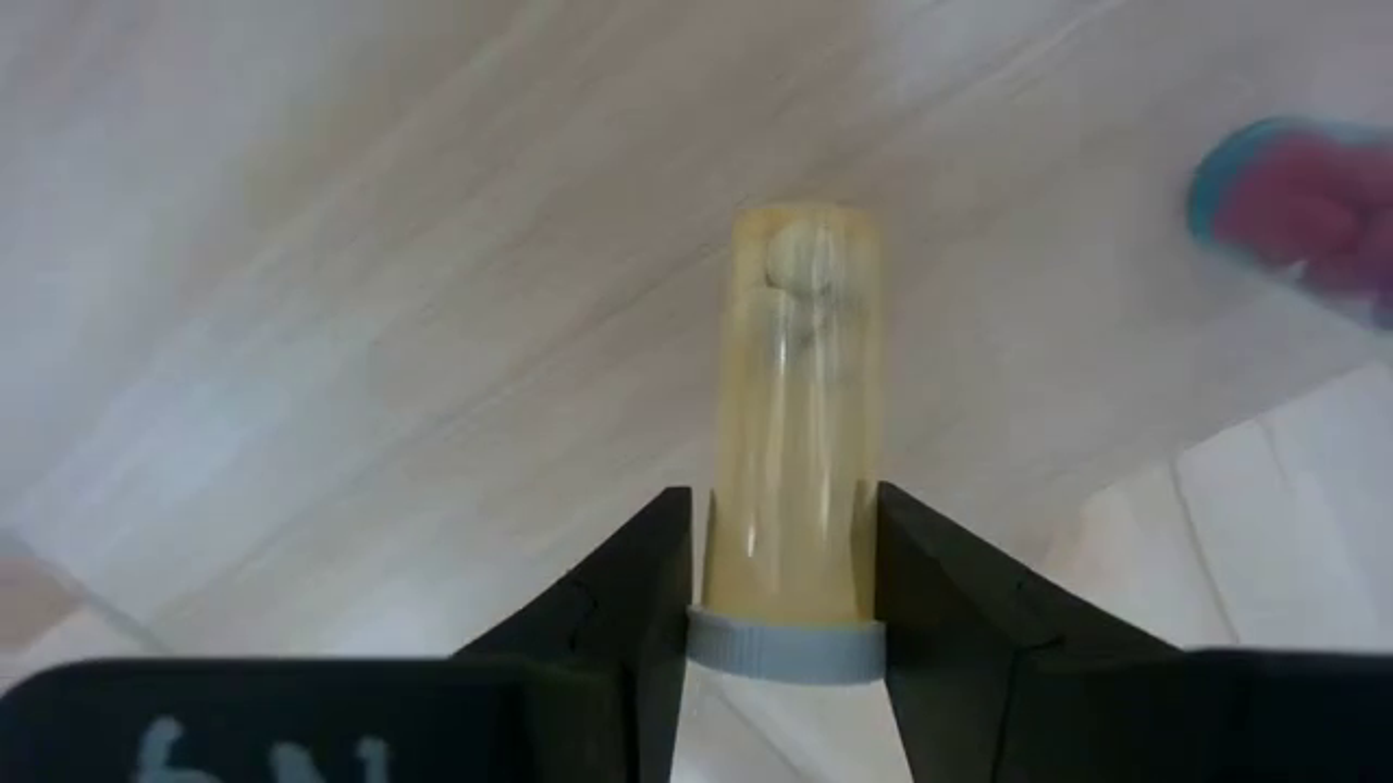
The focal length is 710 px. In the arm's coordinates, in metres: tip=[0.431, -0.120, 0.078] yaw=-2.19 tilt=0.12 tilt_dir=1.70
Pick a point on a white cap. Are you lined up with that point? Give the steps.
White cap: at (789, 644)
Where the gripper would land: (775, 512)
Gap right in the image ≈ 0.001 m
Gap up in the image ≈ 0.002 m
Image right, in the arm's axes = (cos(yaw), sin(yaw)) = (cos(-2.19), sin(-2.19)) = (-0.580, -0.814)
Image up, in the arm's axes = (-sin(yaw), cos(yaw)) = (0.814, -0.580)
Move = gap right * image right + gap up * image up = 0.001 * (-0.580, -0.814) + 0.002 * (0.814, -0.580) = (0.001, -0.002) m
Target = tip + move = (0.431, -0.120) + (0.001, -0.002) = (0.432, -0.122) m
Length of the move = sqrt(0.001^2 + (-0.002)^2) = 0.002 m
Lined up (within 0.02 m)? 0.002 < 0.02, so yes
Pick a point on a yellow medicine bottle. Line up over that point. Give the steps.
Yellow medicine bottle: at (799, 436)
Where the gripper would land: (775, 512)
Gap right in the image ≈ 0.002 m
Gap up in the image ≈ 0.019 m
Image right, in the arm's axes = (cos(yaw), sin(yaw)) = (cos(-2.19), sin(-2.19)) = (-0.580, -0.814)
Image up, in the arm's axes = (-sin(yaw), cos(yaw)) = (0.814, -0.580)
Move = gap right * image right + gap up * image up = 0.002 * (-0.580, -0.814) + 0.019 * (0.814, -0.580) = (0.014, -0.013) m
Target = tip + move = (0.431, -0.120) + (0.014, -0.013) = (0.445, -0.133) m
Length of the move = sqrt(0.014^2 + (-0.013)^2) = 0.019 m
Lined up before the move (within 0.02 m)? 0.019 < 0.02, so yes
